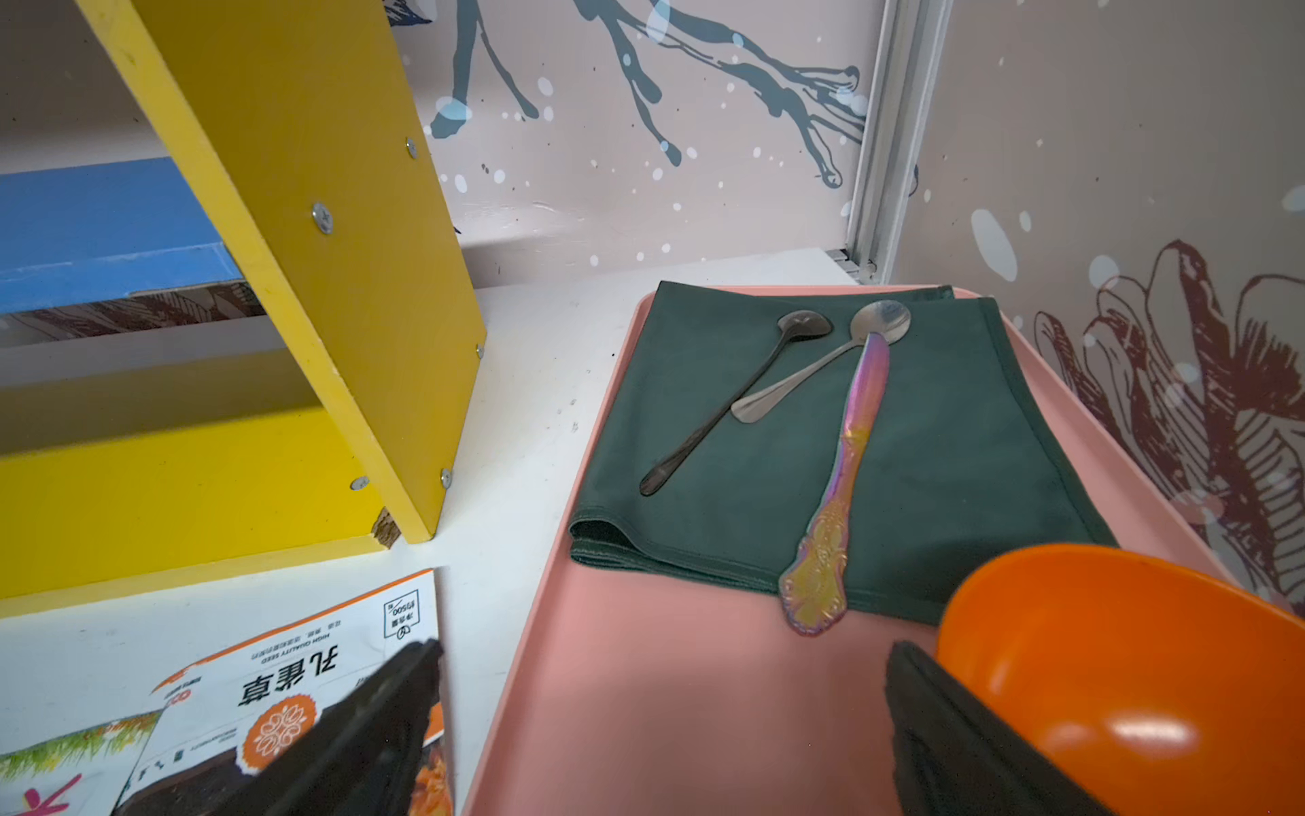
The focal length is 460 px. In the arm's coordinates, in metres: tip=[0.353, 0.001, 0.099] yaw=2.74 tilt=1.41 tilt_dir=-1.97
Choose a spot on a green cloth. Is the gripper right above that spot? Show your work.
Green cloth: at (967, 483)
Going straight down, the gripper lands at: (666, 807)
Gap right in the image ~ 0.151 m
Gap up in the image ~ 0.115 m
Image right, in the arm's axes = (cos(yaw), sin(yaw)) = (cos(2.74), sin(2.74)) = (-0.920, 0.391)
Image up, in the arm's axes = (-sin(yaw), cos(yaw)) = (-0.391, -0.920)
Move = gap right * image right + gap up * image up = 0.151 * (-0.920, 0.391) + 0.115 * (-0.391, -0.920) = (-0.184, -0.047) m
Target = tip + move = (0.353, 0.001) + (-0.184, -0.047) = (0.169, -0.046) m
Distance to move = sqrt((-0.184)**2 + (-0.047)**2) = 0.190 m
Lined up (within 0.02 m)? 0.190 >= 0.02, so no
